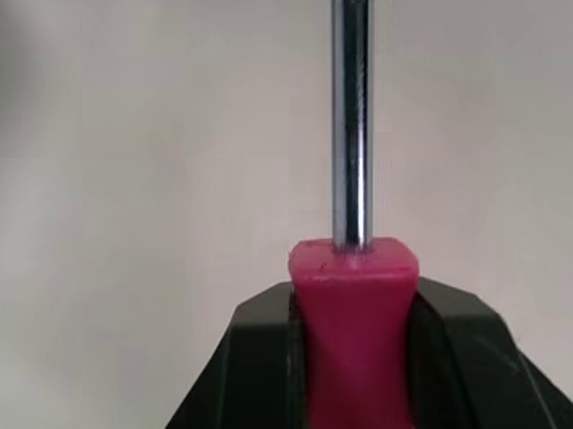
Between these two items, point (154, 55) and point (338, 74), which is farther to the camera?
point (154, 55)

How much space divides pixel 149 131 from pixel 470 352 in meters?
0.098

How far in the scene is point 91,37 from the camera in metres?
0.142

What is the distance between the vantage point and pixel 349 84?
0.087 meters

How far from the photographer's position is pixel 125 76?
143 mm

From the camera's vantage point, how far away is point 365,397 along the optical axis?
0.089 meters

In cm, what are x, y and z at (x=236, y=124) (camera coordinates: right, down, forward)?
(-1.1, -1.9, 14.0)

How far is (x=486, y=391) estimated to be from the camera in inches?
2.59

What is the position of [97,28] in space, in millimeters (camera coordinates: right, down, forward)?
(-41, -41, 141)

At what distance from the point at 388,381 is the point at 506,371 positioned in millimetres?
24

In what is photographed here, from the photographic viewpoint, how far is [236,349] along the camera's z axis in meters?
0.073

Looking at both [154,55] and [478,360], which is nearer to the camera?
[478,360]

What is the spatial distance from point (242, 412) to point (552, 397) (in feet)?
0.108

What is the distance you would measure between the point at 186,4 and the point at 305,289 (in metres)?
0.076

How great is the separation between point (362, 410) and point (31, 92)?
0.108 meters

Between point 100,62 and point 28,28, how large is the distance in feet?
0.061

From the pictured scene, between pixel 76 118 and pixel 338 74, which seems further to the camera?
pixel 76 118

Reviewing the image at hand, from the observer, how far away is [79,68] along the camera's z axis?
145 millimetres

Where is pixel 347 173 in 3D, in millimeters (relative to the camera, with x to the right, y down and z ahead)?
(9, -6, 91)

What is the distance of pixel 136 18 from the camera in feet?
0.452

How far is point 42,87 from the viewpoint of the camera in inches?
5.83
